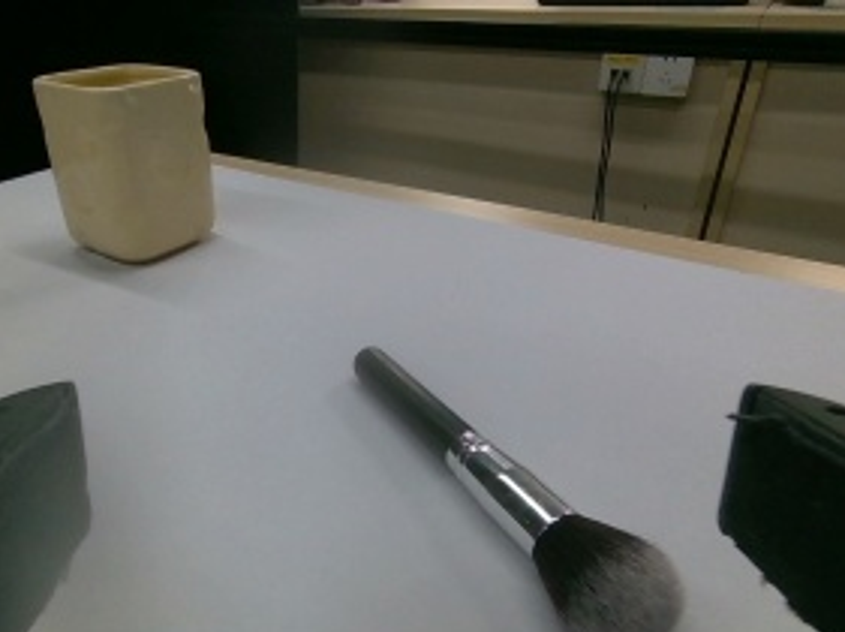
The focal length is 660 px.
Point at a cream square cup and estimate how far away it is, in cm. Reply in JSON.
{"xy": [127, 158], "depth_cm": 38.1}
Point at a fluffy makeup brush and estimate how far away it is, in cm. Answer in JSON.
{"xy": [518, 504], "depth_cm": 20.6}
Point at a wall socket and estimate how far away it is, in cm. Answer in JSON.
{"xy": [642, 73], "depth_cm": 128.5}
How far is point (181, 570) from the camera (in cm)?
20.7
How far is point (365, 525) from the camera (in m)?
0.220
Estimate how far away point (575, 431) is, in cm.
26.0
